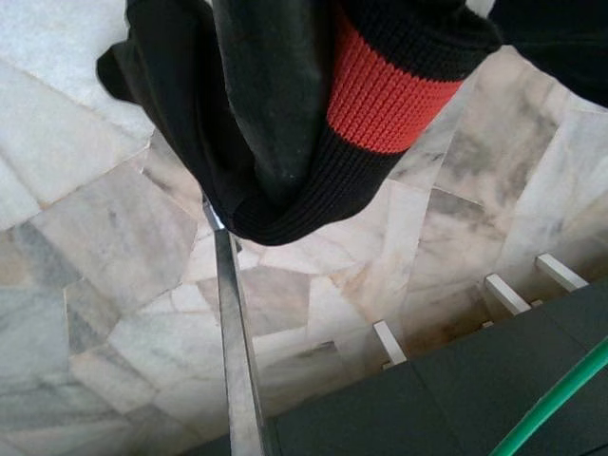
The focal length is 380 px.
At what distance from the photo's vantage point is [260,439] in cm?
21.2

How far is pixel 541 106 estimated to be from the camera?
2.985 ft

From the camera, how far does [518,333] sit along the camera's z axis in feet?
3.066

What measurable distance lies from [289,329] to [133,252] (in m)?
0.468

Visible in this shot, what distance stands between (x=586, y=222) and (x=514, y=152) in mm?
441

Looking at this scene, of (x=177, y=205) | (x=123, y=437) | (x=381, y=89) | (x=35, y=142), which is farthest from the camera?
(x=123, y=437)

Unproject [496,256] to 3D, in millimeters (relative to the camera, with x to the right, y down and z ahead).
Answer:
(574, 79, 1134)

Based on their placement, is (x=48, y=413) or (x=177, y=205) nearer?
(x=177, y=205)

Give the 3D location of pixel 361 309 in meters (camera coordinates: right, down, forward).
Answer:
(0.165, 0.228, 1.097)

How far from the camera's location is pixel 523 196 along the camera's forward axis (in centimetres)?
103.9

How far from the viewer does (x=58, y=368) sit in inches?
36.37

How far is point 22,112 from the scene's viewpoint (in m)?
0.609

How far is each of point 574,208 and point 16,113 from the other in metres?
1.363

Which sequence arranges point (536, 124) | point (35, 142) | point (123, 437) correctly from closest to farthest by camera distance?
point (35, 142), point (536, 124), point (123, 437)

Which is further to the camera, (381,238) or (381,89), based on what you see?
(381,238)

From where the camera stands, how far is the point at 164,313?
0.917 meters

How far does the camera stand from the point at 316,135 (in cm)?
6.9

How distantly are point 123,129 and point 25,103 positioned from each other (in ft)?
0.472

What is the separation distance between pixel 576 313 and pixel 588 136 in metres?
0.460

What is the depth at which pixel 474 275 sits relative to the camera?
1.154m

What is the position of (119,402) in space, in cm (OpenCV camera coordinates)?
(-50.8, 47.6, 104.0)

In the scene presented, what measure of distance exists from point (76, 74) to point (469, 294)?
45.40 inches

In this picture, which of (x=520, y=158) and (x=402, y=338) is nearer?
(x=520, y=158)
